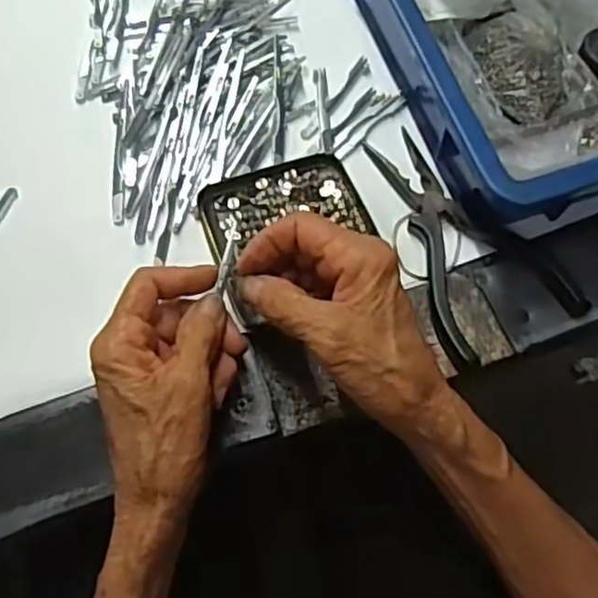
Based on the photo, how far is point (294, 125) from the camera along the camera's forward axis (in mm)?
453

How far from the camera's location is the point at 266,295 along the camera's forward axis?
330 mm

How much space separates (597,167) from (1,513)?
1.151 ft

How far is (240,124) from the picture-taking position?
0.440 metres

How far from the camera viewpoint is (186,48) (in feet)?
1.467

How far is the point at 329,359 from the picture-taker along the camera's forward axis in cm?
31.0

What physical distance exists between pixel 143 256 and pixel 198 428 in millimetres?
140

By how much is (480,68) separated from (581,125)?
0.242 ft

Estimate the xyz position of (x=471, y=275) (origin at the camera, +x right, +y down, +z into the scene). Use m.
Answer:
(0.103, -0.018, 0.426)

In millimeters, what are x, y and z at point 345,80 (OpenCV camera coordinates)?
(33, -157, 468)

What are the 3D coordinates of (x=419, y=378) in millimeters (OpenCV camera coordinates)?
(52, 32, 319)

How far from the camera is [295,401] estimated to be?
39.2 cm

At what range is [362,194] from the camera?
42.8 cm

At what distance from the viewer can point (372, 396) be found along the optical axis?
317 mm

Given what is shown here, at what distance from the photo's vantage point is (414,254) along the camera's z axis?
42.7 centimetres

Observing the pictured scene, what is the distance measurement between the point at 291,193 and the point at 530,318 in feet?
0.522
